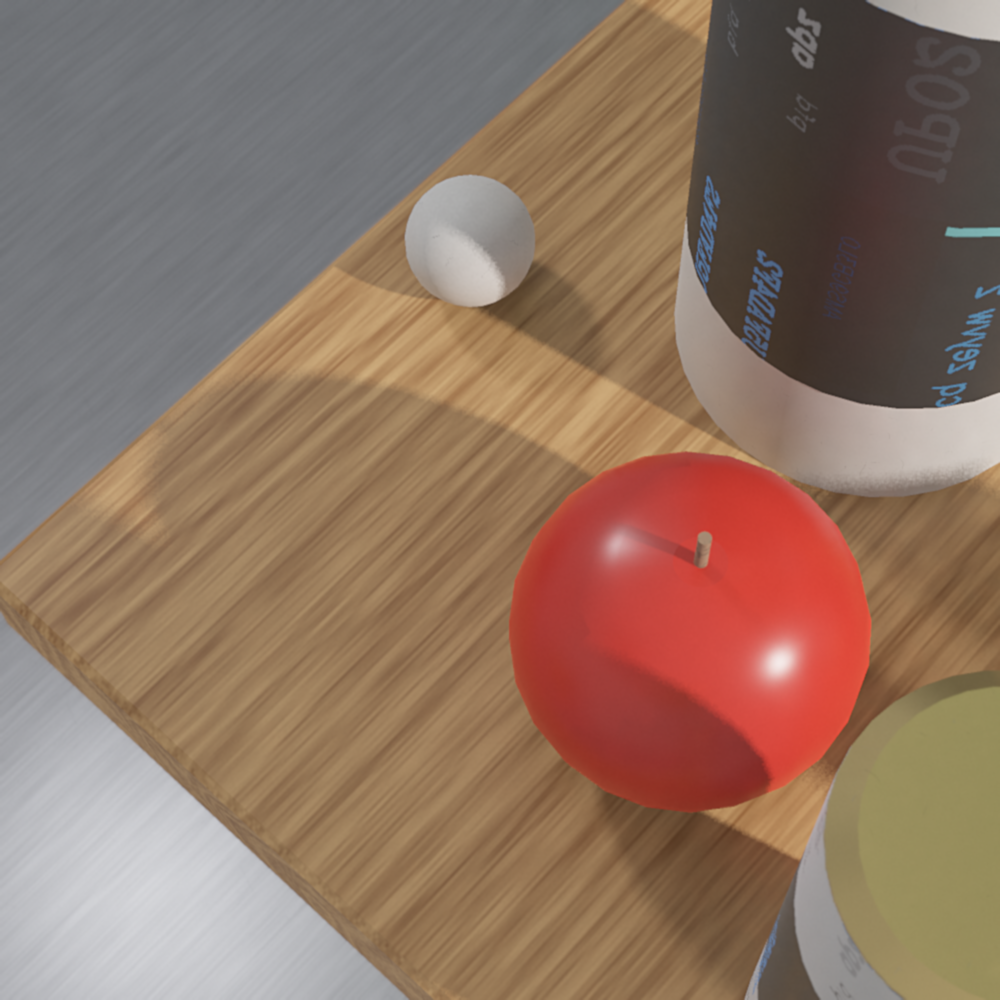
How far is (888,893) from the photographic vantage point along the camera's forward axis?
10.92 inches

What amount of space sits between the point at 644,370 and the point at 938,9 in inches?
6.52

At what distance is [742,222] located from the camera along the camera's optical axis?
15.46 inches

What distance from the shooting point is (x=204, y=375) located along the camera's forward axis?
1.54 metres

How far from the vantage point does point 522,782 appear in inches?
16.73

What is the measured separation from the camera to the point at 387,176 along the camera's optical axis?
5.314 feet

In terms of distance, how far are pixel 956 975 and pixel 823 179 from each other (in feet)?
0.48

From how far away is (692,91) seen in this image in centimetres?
50.1

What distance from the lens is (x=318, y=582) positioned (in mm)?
445

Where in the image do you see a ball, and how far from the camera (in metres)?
[470, 241], 0.451 metres

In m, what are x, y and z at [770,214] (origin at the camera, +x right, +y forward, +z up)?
(0.050, 0.381, 0.052)

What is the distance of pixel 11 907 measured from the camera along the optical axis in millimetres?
1367

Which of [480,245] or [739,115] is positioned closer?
[739,115]

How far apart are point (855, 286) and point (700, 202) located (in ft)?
0.15

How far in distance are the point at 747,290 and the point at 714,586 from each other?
0.220 feet

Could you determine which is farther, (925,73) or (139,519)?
(139,519)

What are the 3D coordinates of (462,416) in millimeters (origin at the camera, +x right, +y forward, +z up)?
(-8, 463, 19)

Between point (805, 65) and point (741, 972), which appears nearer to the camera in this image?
point (805, 65)
